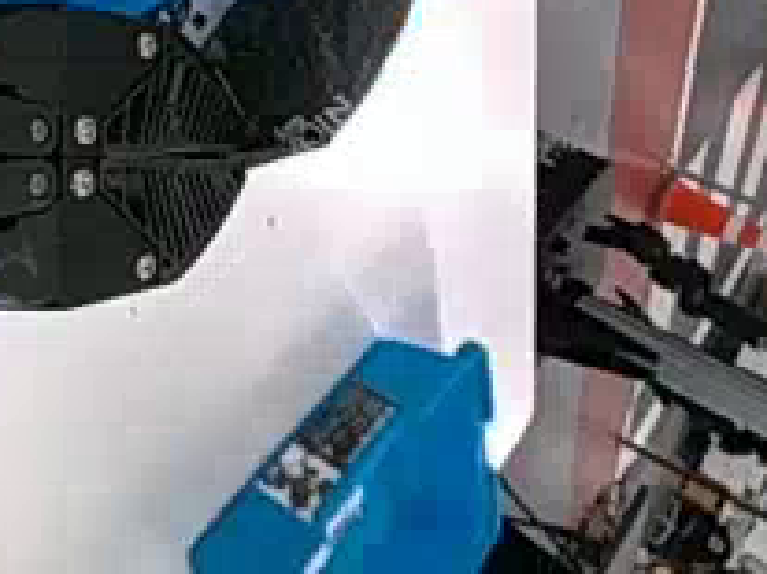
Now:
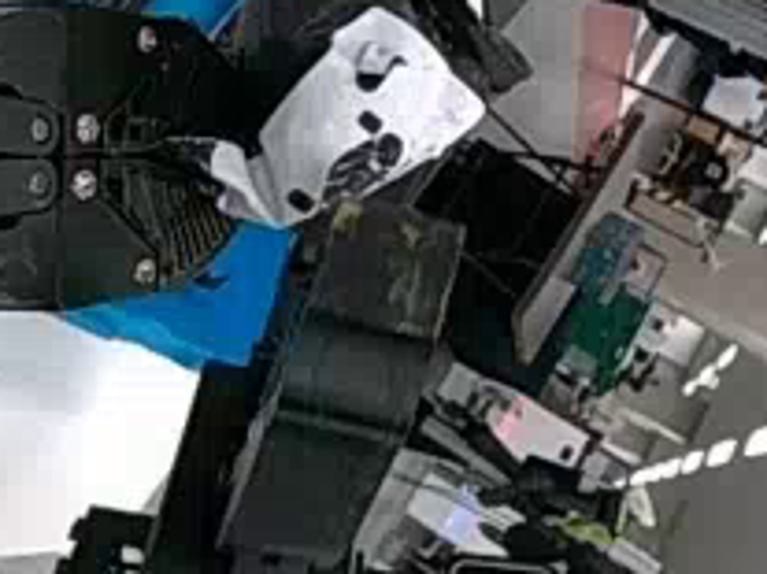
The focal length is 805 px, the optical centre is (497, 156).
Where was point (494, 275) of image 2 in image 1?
out of view
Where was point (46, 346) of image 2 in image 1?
out of view
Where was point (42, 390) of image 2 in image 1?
out of view
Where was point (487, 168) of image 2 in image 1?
hidden
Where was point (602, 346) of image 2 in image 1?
out of view
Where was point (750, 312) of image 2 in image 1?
out of view
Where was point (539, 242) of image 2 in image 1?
out of view
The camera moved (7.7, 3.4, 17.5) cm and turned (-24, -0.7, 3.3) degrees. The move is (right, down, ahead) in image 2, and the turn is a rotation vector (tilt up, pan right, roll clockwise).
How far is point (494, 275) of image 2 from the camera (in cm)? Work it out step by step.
Same point in image 1: out of view, so can't triangulate
Depth by eye ≈ 277.0 cm
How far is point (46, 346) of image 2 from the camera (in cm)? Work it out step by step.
Same point in image 1: out of view, so can't triangulate
Depth by eye ≈ 47.2 cm
